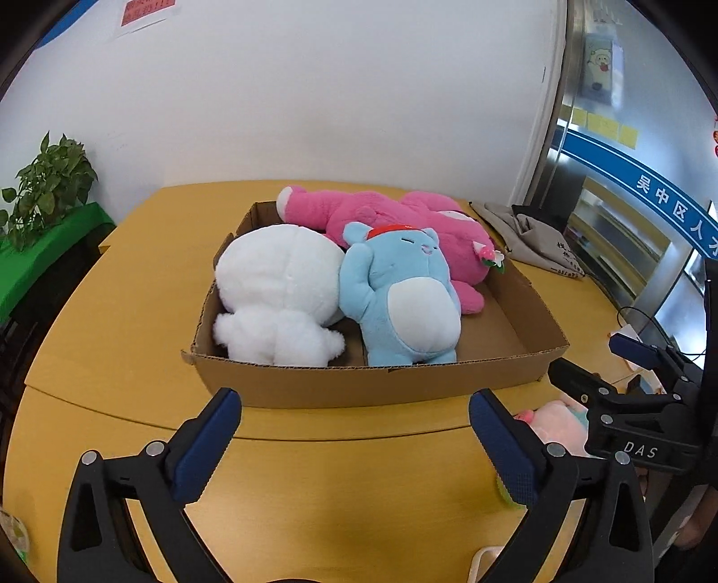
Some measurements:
Which one is more in the foreground, the spot at (360, 158) or the spot at (204, 342)?
A) the spot at (360, 158) B) the spot at (204, 342)
Answer:
B
Let me know the depth of the spot at (242, 380).
A) 22.5 centimeters B) 88.8 centimeters C) 56.2 centimeters D) 35.5 centimeters
Answer:
A
is the spot at (470, 223) further away than 20 centimeters from cam
A) Yes B) No
Answer:
A
